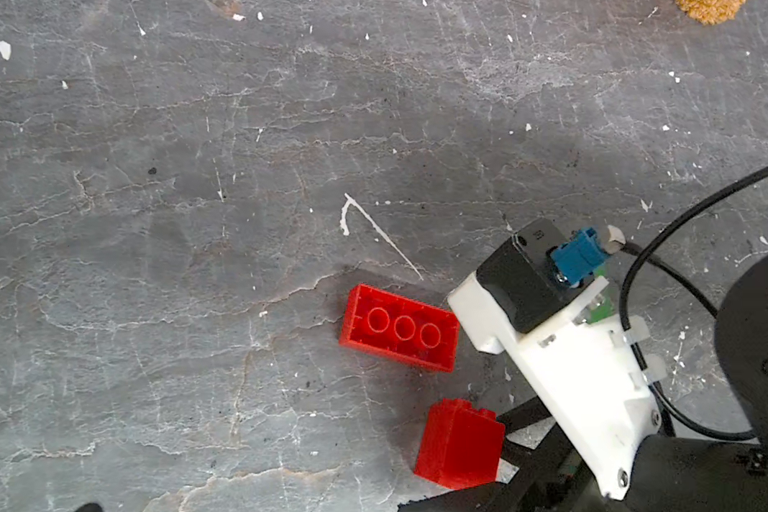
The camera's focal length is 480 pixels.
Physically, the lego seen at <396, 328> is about 67 mm in length.
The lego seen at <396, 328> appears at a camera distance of 275 mm.
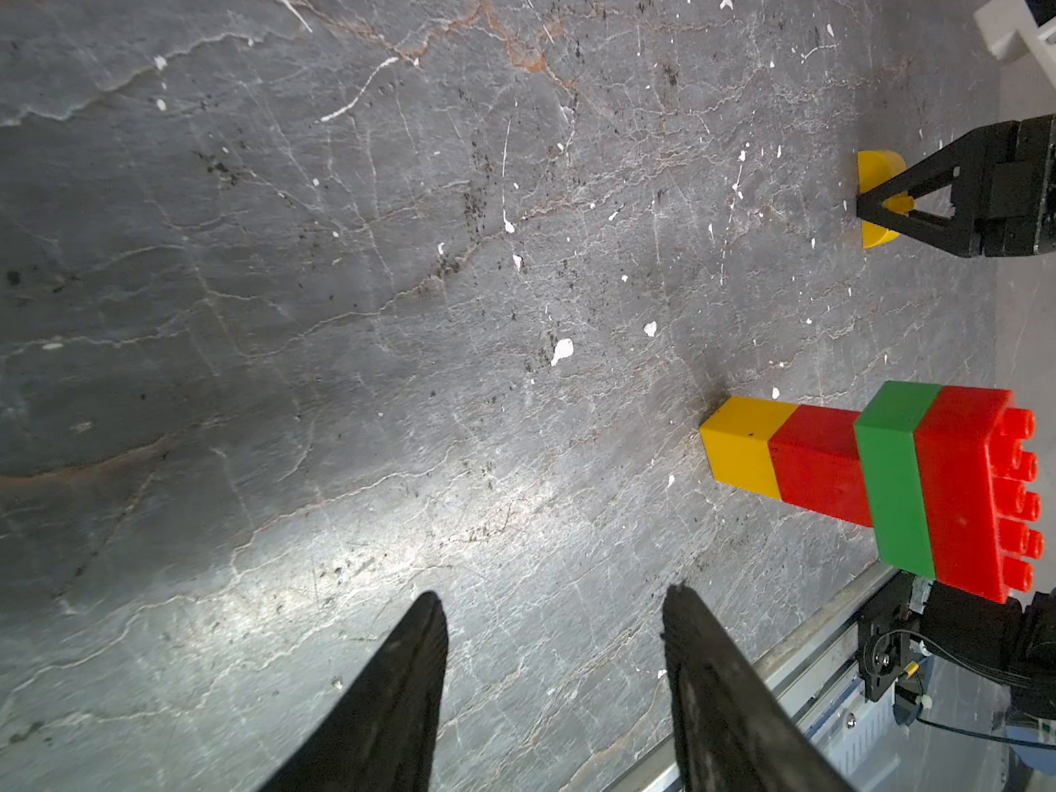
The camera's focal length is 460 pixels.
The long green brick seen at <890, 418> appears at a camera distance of 167 mm.
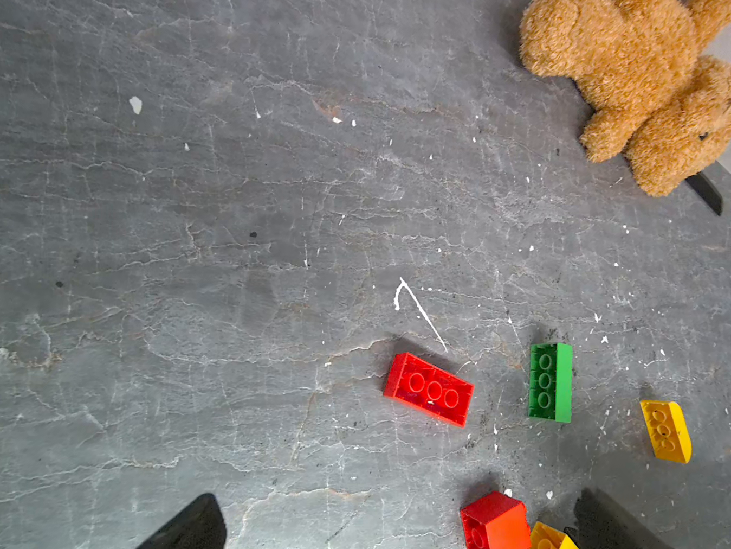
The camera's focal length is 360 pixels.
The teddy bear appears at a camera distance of 401 mm.
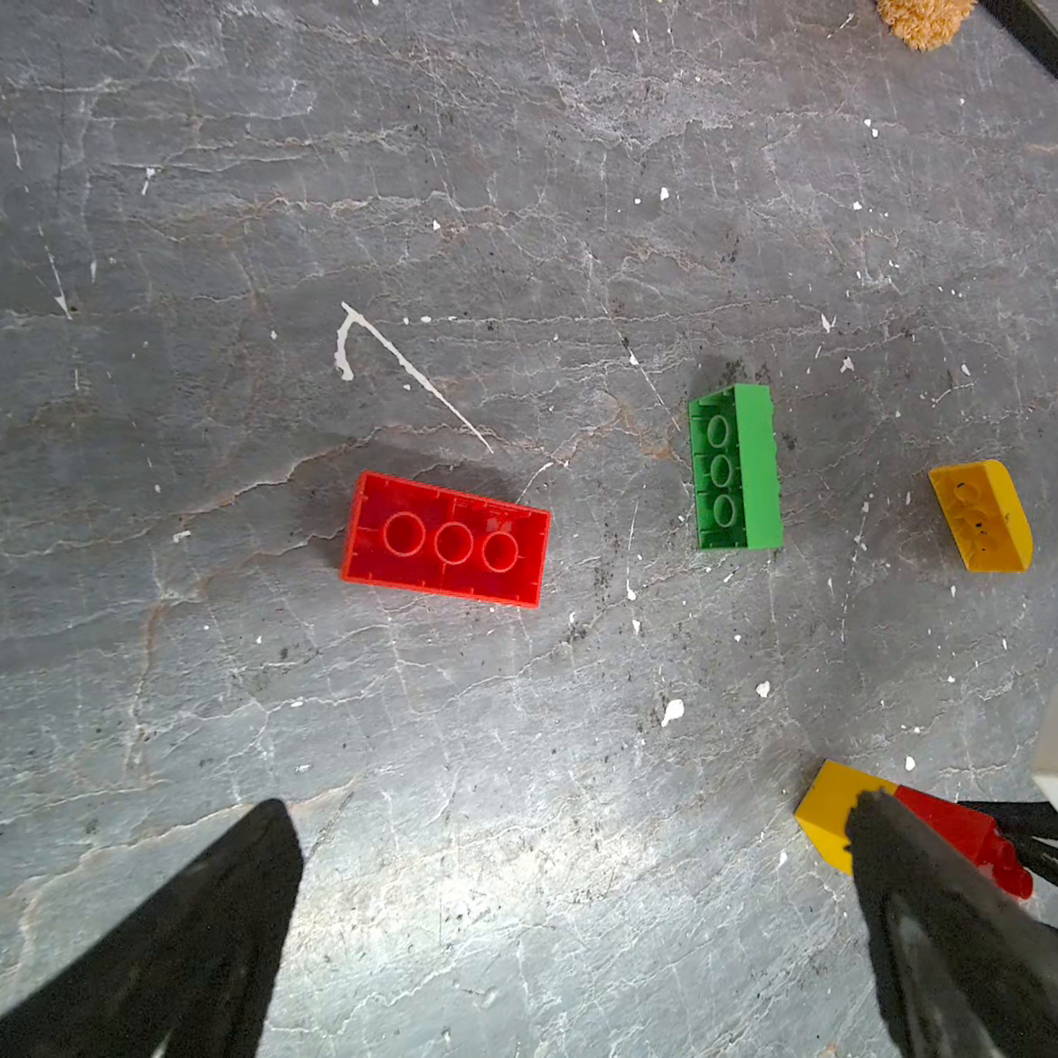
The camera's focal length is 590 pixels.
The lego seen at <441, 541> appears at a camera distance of 194 mm.
